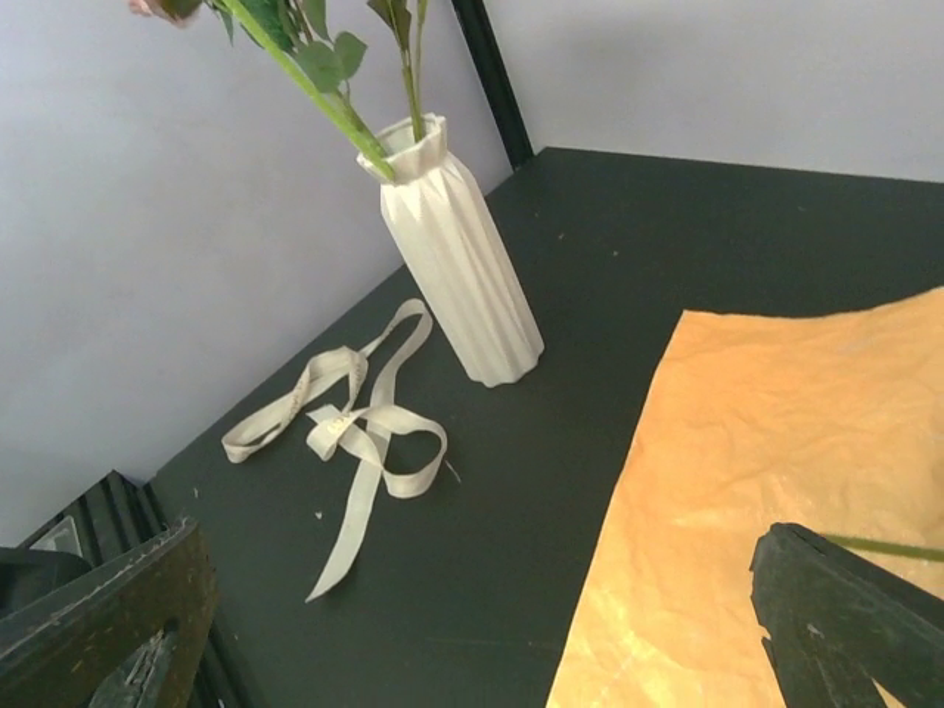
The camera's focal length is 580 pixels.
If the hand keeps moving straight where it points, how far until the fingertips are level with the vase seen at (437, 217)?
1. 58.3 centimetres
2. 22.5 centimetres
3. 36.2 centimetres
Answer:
3.
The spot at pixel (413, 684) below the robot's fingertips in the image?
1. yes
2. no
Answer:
1.
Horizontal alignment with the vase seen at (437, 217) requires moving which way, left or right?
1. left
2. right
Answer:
1.
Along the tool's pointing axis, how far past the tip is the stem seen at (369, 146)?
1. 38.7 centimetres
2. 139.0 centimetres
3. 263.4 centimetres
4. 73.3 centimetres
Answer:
1.
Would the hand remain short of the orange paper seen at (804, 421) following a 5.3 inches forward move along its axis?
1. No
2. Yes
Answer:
2.
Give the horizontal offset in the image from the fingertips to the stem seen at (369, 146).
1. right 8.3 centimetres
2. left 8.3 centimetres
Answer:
2.
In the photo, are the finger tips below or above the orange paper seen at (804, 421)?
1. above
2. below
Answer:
2.
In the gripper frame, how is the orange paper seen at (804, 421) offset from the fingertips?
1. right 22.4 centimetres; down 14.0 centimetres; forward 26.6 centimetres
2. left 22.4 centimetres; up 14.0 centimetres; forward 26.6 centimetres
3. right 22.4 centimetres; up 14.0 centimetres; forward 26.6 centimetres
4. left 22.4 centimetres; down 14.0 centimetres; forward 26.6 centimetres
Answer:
1.
